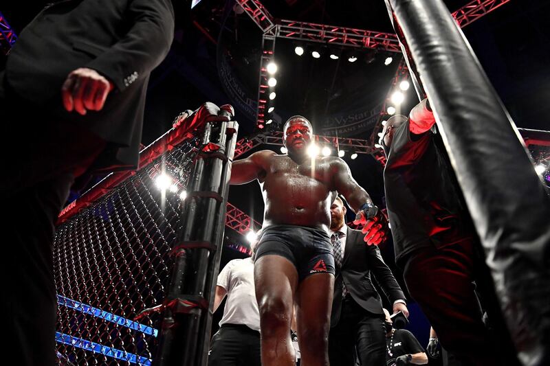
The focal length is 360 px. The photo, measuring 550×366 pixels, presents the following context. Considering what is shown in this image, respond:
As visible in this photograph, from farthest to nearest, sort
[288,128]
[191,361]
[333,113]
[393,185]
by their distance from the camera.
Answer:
1. [333,113]
2. [288,128]
3. [393,185]
4. [191,361]

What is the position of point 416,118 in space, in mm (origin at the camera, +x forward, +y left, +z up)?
(1963, -780, 355)

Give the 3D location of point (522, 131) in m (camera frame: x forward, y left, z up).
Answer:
(3.73, -2.59, 0.54)

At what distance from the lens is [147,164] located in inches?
85.5

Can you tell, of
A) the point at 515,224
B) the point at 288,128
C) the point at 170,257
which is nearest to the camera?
the point at 515,224

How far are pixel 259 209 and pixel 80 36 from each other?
513 inches

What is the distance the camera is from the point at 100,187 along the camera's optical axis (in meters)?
2.43

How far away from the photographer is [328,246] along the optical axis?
8.14ft

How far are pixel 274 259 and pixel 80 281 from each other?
1935 mm

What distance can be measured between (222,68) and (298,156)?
8.69m

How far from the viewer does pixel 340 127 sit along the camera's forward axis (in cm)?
1040

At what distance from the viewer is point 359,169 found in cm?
1451

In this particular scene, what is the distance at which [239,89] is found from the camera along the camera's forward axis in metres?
11.6

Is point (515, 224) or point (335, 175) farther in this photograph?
point (335, 175)

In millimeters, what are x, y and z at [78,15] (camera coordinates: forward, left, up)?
(1208, 664, 567)

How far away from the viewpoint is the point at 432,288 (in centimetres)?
185

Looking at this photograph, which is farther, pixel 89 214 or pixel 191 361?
pixel 89 214

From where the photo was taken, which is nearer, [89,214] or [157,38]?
[157,38]

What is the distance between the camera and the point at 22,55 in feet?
3.50

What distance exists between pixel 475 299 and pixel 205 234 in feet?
4.63

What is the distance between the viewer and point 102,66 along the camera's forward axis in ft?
3.41

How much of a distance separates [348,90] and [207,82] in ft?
15.9

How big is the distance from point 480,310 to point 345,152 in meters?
8.37
